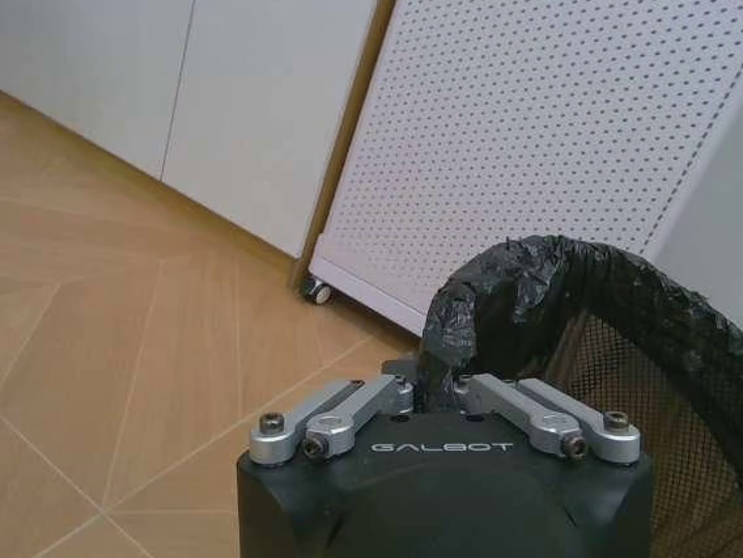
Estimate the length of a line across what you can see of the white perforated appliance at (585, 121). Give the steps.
True size ≈ 54.0 cm
Endpoints: (380, 55), (707, 161)
Apparent size = sqrt((707 - 380)^2 + (161 - 55)^2) = 344 px
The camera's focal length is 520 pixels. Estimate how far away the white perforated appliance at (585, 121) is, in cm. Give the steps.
Depth = focal length * true size / apparent size = 520 * 54.0 / 344 = 81.6 cm
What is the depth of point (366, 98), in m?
0.921
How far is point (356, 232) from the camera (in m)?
0.978
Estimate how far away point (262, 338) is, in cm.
88.5
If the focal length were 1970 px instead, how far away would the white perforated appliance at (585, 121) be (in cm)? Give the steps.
Depth = focal length * true size / apparent size = 1970 * 54.0 / 344 = 309.2 cm
